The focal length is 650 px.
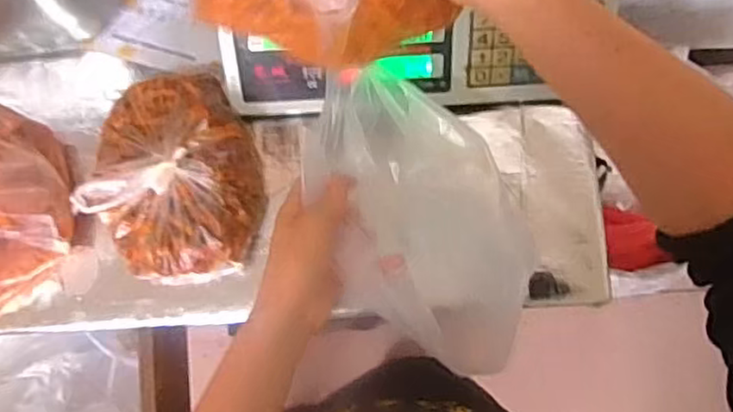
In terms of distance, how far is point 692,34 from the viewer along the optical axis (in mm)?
1404

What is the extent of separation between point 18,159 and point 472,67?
38.5cm

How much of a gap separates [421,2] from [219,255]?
26.4 centimetres

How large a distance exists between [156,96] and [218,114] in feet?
0.18

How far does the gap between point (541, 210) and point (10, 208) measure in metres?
0.45

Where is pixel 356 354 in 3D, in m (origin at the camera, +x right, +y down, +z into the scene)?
(-0.018, 0.270, 1.176)

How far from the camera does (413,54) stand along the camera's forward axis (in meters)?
0.56

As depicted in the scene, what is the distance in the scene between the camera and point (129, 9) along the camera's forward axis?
61.6 centimetres

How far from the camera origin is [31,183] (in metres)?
0.53

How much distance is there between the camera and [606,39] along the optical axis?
0.31 metres

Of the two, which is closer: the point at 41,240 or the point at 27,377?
the point at 41,240

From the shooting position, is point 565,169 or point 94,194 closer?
point 94,194

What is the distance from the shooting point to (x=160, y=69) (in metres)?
0.60

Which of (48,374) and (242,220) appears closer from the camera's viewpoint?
(242,220)

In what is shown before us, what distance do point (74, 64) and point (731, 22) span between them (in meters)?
1.31

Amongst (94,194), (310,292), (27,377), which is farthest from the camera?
(27,377)

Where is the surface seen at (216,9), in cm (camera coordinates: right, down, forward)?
(-9.2, -12.0, 39.6)

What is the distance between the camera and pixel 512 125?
59.4cm

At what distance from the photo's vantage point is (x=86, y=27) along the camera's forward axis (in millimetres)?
588

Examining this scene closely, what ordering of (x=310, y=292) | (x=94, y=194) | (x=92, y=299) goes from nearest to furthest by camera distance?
(x=310, y=292)
(x=94, y=194)
(x=92, y=299)

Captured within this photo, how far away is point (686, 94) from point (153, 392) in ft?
1.71

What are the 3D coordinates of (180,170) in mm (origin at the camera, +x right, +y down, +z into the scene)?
(-151, -29, 526)

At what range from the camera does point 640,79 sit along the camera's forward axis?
0.32 m
